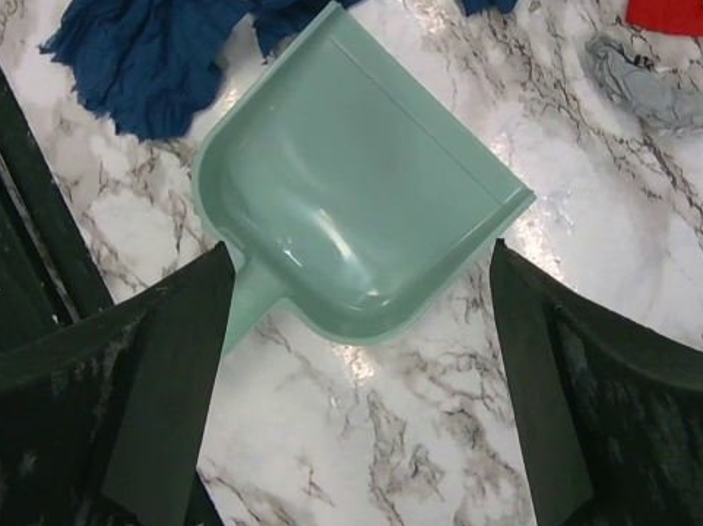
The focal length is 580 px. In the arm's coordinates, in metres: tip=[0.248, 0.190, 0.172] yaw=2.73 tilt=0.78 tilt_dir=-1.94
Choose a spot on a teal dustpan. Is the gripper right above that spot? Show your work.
Teal dustpan: at (354, 196)
Going straight down, the gripper lands at: (383, 195)
Offset right in the image ≈ -0.015 m
Offset up in the image ≈ -0.001 m
Image right, in the arm's axes = (cos(yaw), sin(yaw)) = (cos(2.73), sin(2.73)) = (-0.916, 0.400)
Image up, in the arm's axes = (-sin(yaw), cos(yaw)) = (-0.400, -0.916)
Move = offset right × image right + offset up × image up = -0.015 × (-0.916, 0.400) + (-0.001) × (-0.400, -0.916) = (0.014, -0.005) m
Target = tip + move = (0.248, 0.190) + (0.014, -0.005) = (0.262, 0.185) m
Distance to move = √(0.014² + (-0.005)²) = 0.015 m
Lined up (within 0.02 m)? 0.015 < 0.02, so yes
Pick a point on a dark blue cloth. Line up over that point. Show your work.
Dark blue cloth: at (142, 29)
Going straight down, the gripper lands at: (383, 195)
Offset right in the image ≈ -0.123 m
Offset up in the image ≈ 0.088 m
Image right, in the arm's axes = (cos(yaw), sin(yaw)) = (cos(2.73), sin(2.73)) = (-0.916, 0.400)
Image up, in the arm's axes = (-sin(yaw), cos(yaw)) = (-0.400, -0.916)
Move = offset right × image right + offset up × image up = -0.123 × (-0.916, 0.400) + 0.088 × (-0.400, -0.916) = (0.077, -0.130) m
Target = tip + move = (0.248, 0.190) + (0.077, -0.130) = (0.325, 0.060) m
Distance to move = √(0.077² + (-0.130)²) = 0.151 m
Lined up before moving (within 0.02 m)? 0.151 ≥ 0.02, so no
